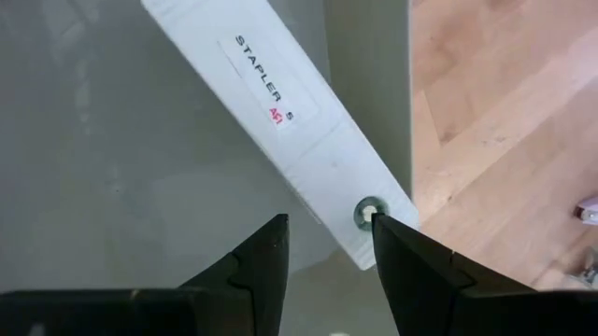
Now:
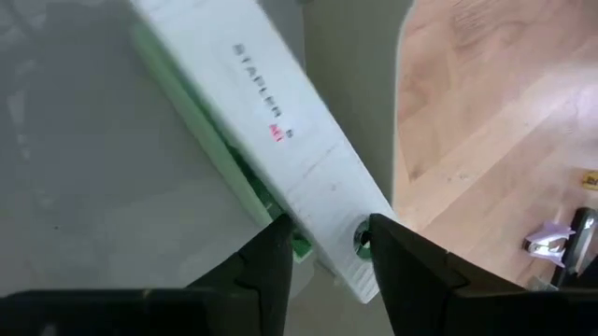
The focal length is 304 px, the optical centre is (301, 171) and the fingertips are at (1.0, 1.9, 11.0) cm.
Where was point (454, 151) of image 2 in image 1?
[490, 112]
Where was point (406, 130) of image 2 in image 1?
[436, 91]
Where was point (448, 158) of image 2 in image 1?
[482, 119]
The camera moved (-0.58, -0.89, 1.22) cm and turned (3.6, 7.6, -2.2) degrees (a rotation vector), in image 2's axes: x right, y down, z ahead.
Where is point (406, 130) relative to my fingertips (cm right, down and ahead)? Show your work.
In image 1: (436, 91)
Lens distortion: small
With the camera's turn undone = (436, 91) rotated by (-3.6, -7.6, 2.2) degrees = (391, 119)
Disparity in x = 391 - 406 = -15 px
Pixels from centre = 391 - 301 = 90 px
Depth = (focal length * move right - pixels from centre * move ahead) / disparity = (304 * (-0.58) - 90 * 1.22) / (-15) = (-176.32 - 109.8) / (-15) = -286.12 / (-15) = 19.1 cm
Right of the camera = (x - centre x) * depth / focal length = (406 - 301) * 19.1 / 304 = 6.6 cm
Down from the camera = (y - centre y) * depth / focal length = (130 - 171) * 19.1 / 304 = -2.6 cm
From the fingertips = (right, down, depth) - fingertips = (6.6, -2.6, 19.1) - (1.0, 1.9, 11.0) = (5.6, -4.5, 8.1) cm
Between the fingers? no
